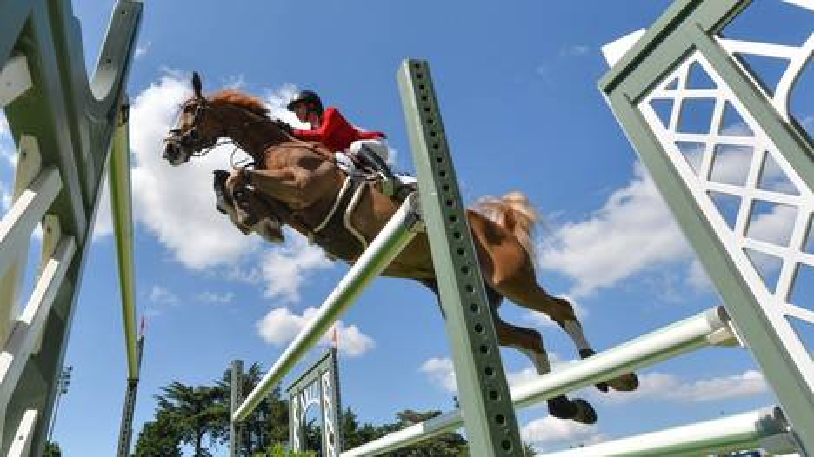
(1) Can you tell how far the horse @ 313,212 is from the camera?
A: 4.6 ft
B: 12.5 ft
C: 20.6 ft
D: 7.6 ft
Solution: B
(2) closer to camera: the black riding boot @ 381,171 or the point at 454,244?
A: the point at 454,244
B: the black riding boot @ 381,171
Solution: A
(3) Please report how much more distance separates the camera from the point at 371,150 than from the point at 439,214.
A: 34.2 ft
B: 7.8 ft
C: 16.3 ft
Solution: B
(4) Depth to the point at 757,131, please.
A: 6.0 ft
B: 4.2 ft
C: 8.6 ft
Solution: A
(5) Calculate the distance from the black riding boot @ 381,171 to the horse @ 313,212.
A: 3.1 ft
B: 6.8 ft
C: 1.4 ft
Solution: C
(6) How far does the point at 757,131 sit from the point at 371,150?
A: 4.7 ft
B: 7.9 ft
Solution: B
